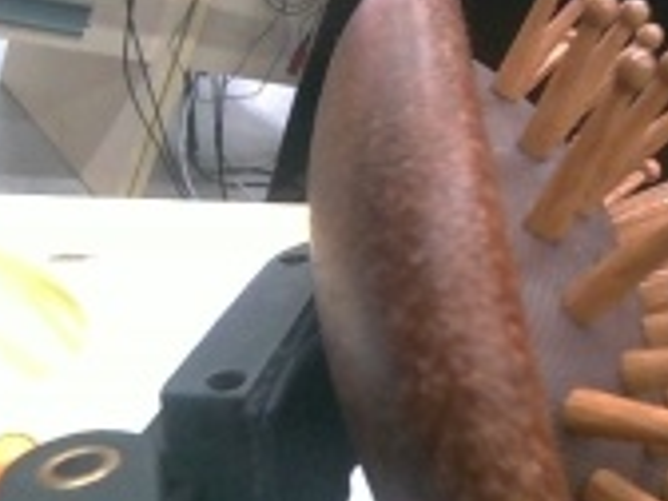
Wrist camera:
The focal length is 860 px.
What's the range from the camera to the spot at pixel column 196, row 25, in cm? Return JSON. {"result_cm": 164.1}
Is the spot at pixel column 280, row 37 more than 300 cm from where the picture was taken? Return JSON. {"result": false}
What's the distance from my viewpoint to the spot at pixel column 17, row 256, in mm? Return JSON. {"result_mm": 275}
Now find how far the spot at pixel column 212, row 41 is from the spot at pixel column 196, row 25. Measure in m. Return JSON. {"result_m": 0.048}
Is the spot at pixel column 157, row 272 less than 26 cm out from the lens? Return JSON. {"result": false}
